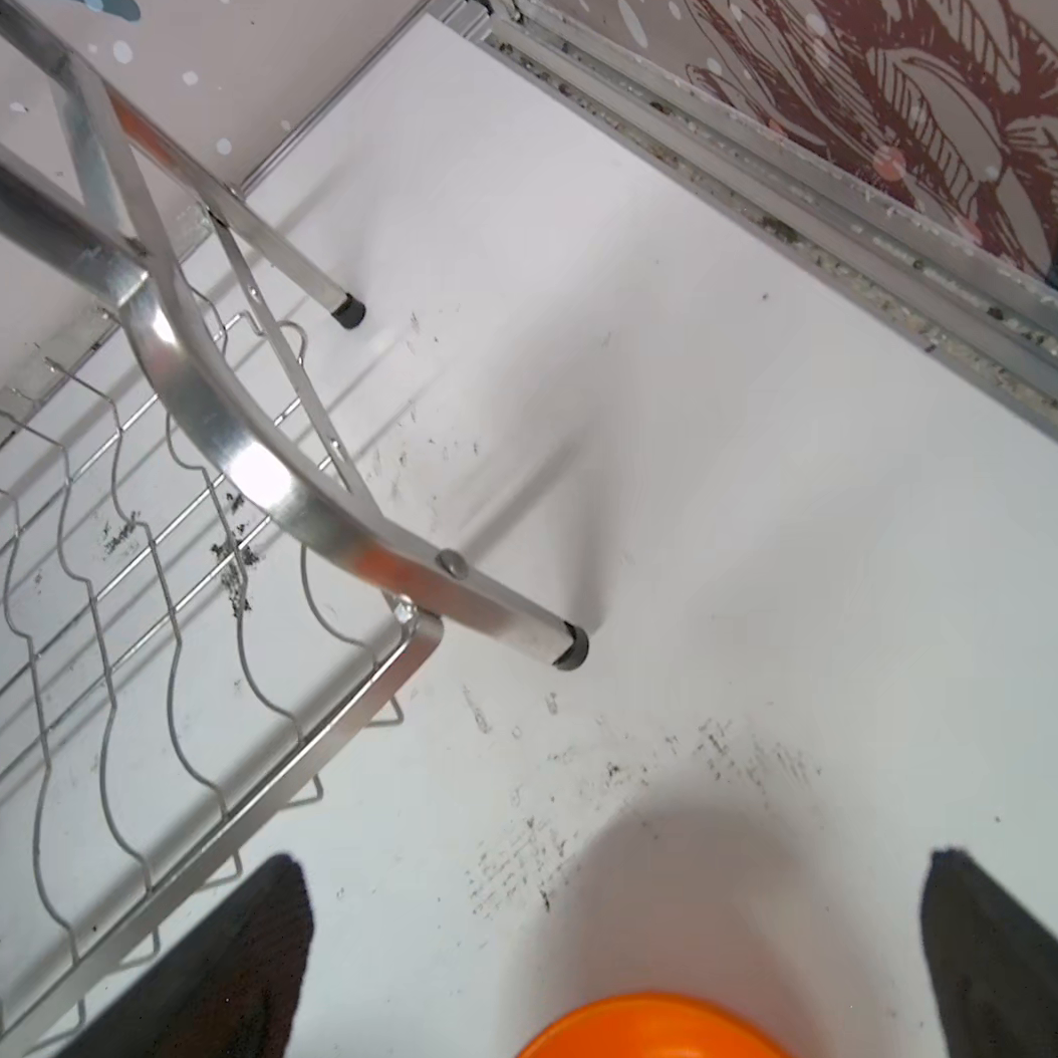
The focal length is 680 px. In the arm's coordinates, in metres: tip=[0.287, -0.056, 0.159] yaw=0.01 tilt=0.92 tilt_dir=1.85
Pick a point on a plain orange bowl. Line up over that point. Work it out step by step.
Plain orange bowl: pixel (642, 1050)
Going straight down, the gripper lands at: (760, 840)
Error right in the image: about -0.029 m
Error up in the image: about -0.046 m
Image right, in the arm's axes = (cos(yaw), sin(yaw)) = (cos(0.01), sin(0.01)) = (1.000, 0.010)
Image up, in the arm's axes = (-sin(yaw), cos(yaw)) = (-0.010, 1.000)
Move = error right * image right + error up * image up = -0.029 * (1.000, 0.010) + (-0.046) * (-0.010, 1.000) = (-0.029, -0.046) m
Target = tip + move = (0.287, -0.056) + (-0.029, -0.046) = (0.258, -0.102) m
Distance to move = sqrt((-0.029)^2 + (-0.046)^2) = 0.054 m
Lined up before moving (within 0.02 m)? 0.054 >= 0.02, so no
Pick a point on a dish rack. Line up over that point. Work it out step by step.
Dish rack: pixel (93, 699)
Going straight down, the gripper lands at: (760, 840)
Error right in the image: about -0.329 m
Error up in the image: about 0.059 m
Image right, in the arm's axes = (cos(yaw), sin(yaw)) = (cos(0.01), sin(0.01)) = (1.000, 0.010)
Image up, in the arm's axes = (-sin(yaw), cos(yaw)) = (-0.010, 1.000)
Move = error right * image right + error up * image up = -0.329 * (1.000, 0.010) + 0.059 * (-0.010, 1.000) = (-0.330, 0.056) m
Target = tip + move = (0.287, -0.056) + (-0.330, 0.056) = (-0.043, 0.000) m
Distance to move = sqrt((-0.330)^2 + 0.056^2) = 0.335 m
Lined up before moving (within 0.02 m)? 0.335 >= 0.02, so no
